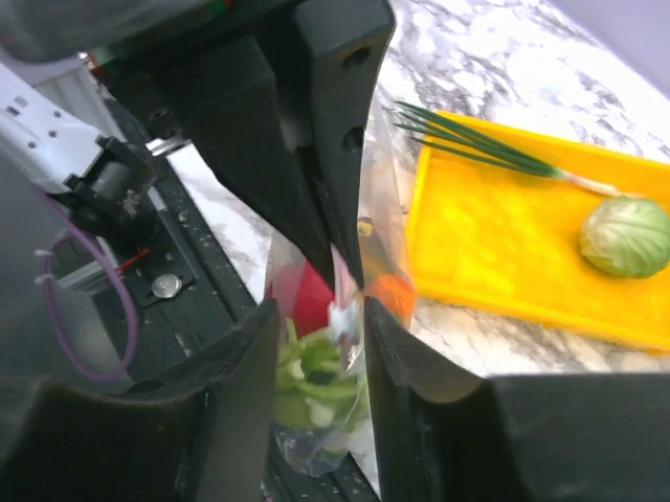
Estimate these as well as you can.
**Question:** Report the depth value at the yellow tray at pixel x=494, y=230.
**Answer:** 53.5 cm.

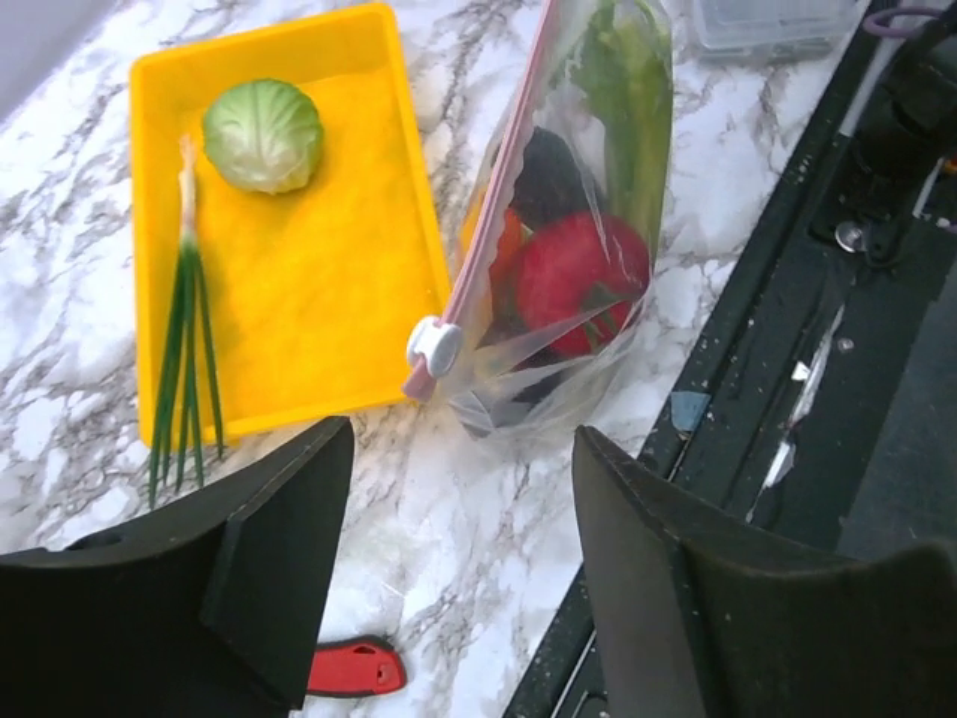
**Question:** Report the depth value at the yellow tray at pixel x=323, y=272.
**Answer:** 52.1 cm.

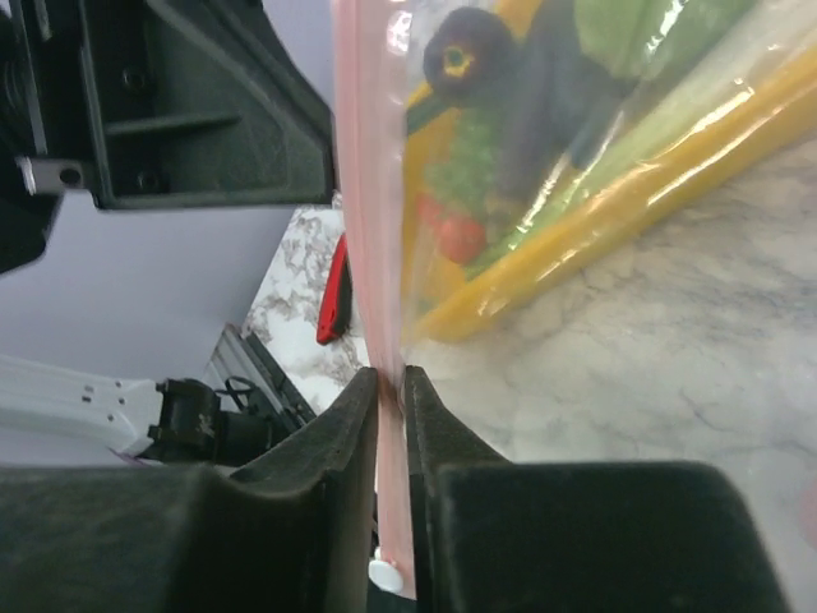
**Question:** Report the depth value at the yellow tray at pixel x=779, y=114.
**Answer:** 25.6 cm.

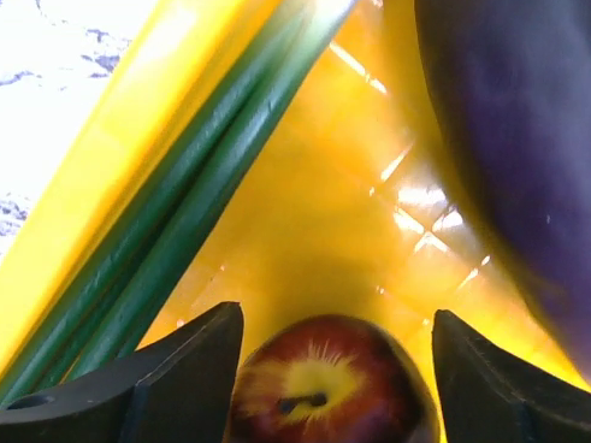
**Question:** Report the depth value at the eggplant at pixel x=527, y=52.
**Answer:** 10.8 cm.

